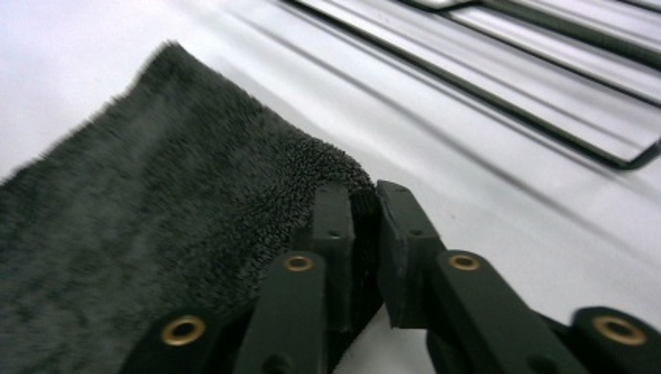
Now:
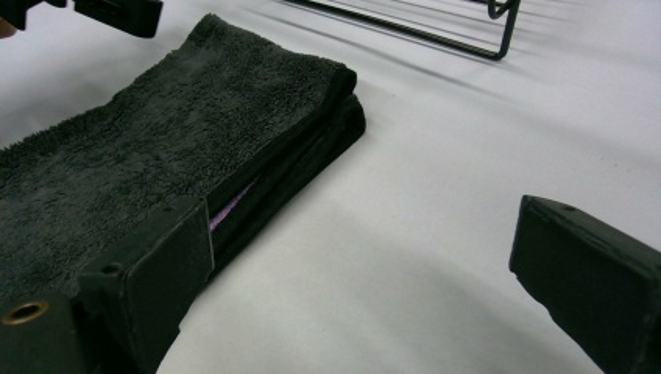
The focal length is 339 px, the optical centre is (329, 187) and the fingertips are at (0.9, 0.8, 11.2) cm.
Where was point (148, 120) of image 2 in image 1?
[75, 238]
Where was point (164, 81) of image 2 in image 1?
[98, 166]
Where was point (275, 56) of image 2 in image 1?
[267, 137]
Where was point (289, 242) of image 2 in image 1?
out of view
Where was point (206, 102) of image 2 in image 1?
[160, 219]
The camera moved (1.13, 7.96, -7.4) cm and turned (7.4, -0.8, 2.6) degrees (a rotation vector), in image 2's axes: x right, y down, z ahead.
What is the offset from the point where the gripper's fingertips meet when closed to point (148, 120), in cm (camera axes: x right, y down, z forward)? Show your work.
Same point in image 1: (75, 238)
Lens distortion: small
Corrected for the turn = (75, 238) rotated by (-7.4, 0.8, -2.6) degrees = (78, 295)
Disparity in y = 295 - 120 = 175 px
Pixels from centre = 295 - 187 = 108 px
Depth = (focal length * move down - pixels from centre * move ahead) / disparity = (339 * 7.96 - 108 * (-7.4)) / 175 = (2698.44 - (-799.2)) / 175 = 3497.64 / 175 = 20.0 cm
Right of the camera = (x - centre x) * depth / focal length = (148 - 329) * 20.0 / 339 = -10.7 cm
Down from the camera = (y - centre y) * depth / focal length = (120 - 187) * 20.0 / 339 = -4.0 cm
Offset = (right, down, depth) - fingertips = (-10.7, -4.0, 20.0) - (0.9, 0.8, 11.2) = (-11.6, -4.8, 8.8) cm
Would closing now pinch that exact spot? no
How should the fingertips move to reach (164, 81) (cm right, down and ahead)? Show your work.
Same point in image 1: (98, 166)
Lens distortion: small
Corrected for the turn = (98, 166) rotated by (-7.4, 0.8, -2.6) degrees = (105, 220)
Disparity in y = 220 - 81 = 139 px
Pixels from centre = 220 - 187 = 33 px
Depth = (focal length * move down - pixels from centre * move ahead) / disparity = (339 * 7.96 - 33 * (-7.4)) / 139 = (2698.44 - (-244.2)) / 139 = 2942.64 / 139 = 21.2 cm
Right of the camera = (x - centre x) * depth / focal length = (164 - 329) * 21.2 / 339 = -10.3 cm
Down from the camera = (y - centre y) * depth / focal length = (81 - 187) * 21.2 / 339 = -6.6 cm
Offset = (right, down, depth) - fingertips = (-10.3, -6.6, 21.2) - (0.9, 0.8, 11.2) = (-11.2, -7.4, 10.0) cm
Would closing now pinch that exact spot? no
